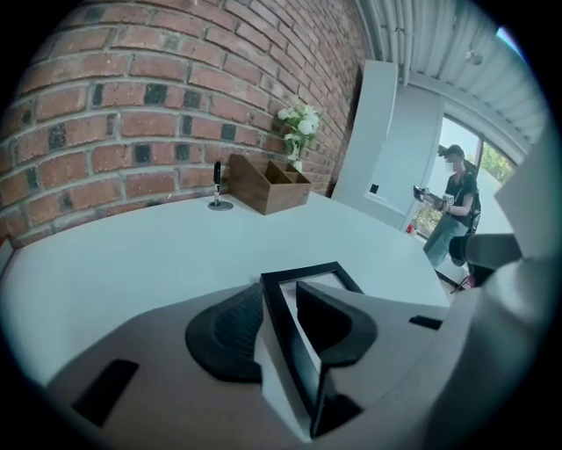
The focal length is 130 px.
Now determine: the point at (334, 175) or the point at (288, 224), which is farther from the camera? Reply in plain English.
Looks like the point at (334, 175).
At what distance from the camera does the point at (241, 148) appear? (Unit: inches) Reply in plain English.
The point at (241, 148) sits about 13.2 inches away.
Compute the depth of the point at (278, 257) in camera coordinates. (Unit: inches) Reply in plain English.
Its depth is about 7.3 inches.
